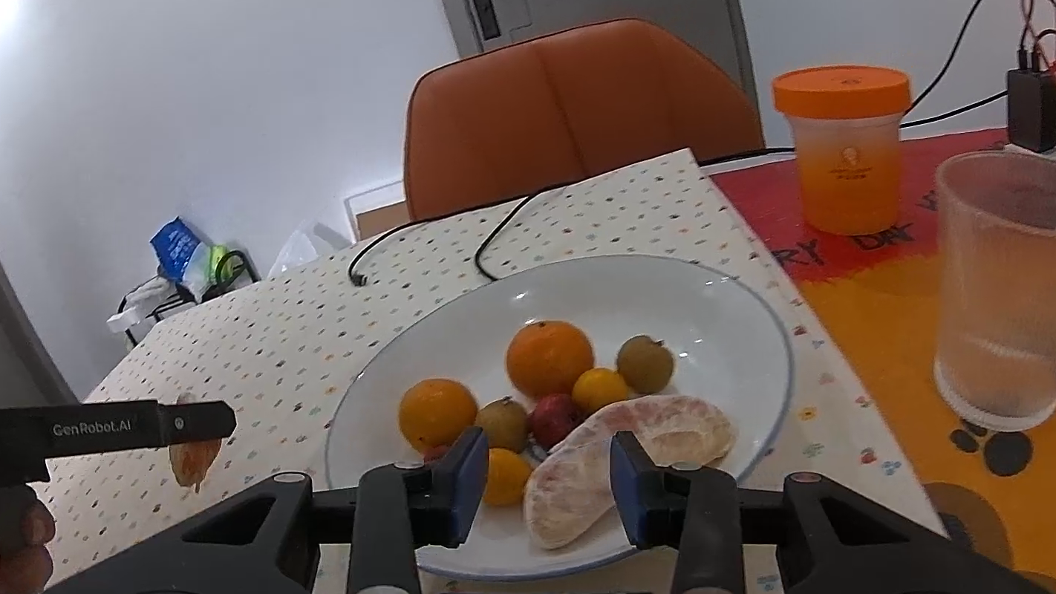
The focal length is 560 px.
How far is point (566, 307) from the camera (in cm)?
31.4
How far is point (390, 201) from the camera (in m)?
1.760
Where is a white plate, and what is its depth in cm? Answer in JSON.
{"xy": [731, 345], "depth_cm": 24.3}
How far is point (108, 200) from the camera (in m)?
1.716
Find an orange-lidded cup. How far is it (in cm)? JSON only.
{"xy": [846, 114], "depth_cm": 29.6}
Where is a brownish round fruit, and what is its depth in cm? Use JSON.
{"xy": [644, 362], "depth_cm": 24.6}
